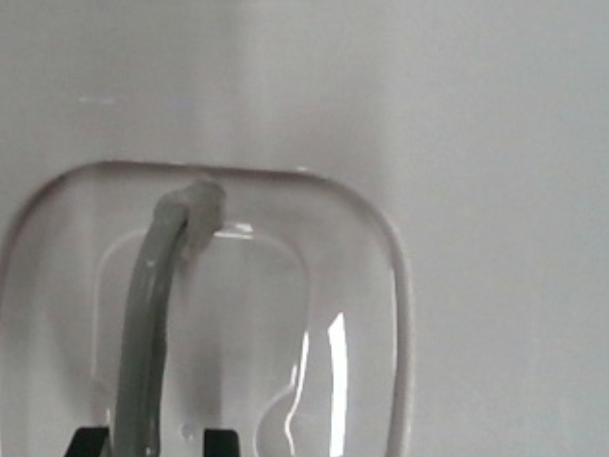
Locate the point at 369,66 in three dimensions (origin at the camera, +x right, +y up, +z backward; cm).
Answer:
(1.3, 3.4, -15.8)

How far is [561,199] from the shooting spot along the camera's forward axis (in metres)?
0.169

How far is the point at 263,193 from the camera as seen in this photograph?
162 mm

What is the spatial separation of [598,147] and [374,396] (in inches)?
2.85

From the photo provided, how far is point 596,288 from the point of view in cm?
17.4

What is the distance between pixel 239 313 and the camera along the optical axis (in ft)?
0.541

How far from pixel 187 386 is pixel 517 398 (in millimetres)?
75

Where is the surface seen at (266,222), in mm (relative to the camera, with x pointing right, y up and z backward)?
(-9, 1, -164)

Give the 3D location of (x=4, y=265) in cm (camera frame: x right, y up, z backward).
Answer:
(-6.6, -0.8, -15.8)

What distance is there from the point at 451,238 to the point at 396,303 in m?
0.019

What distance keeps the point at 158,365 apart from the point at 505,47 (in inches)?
3.90

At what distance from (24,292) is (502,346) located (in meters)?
0.108

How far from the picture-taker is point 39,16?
0.148m

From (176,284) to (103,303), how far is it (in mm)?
17

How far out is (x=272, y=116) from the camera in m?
0.158

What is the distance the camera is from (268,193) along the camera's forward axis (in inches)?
6.37

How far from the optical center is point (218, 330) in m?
0.165

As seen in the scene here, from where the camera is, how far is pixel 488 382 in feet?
0.577

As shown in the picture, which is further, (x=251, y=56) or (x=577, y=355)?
(x=577, y=355)
